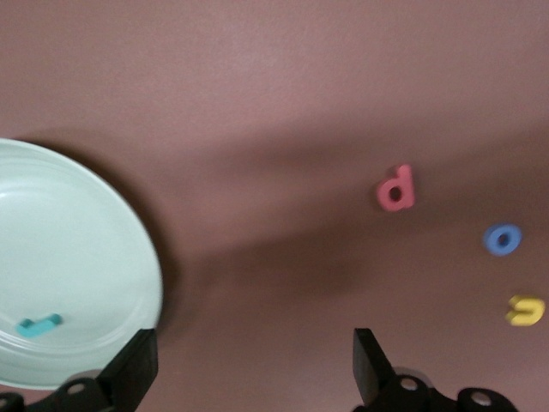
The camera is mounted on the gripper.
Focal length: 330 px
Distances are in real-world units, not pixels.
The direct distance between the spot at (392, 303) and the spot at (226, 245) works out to 5.7 inches.
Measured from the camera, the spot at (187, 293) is 10.6 inches away.
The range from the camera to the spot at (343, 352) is 11.4 inches.
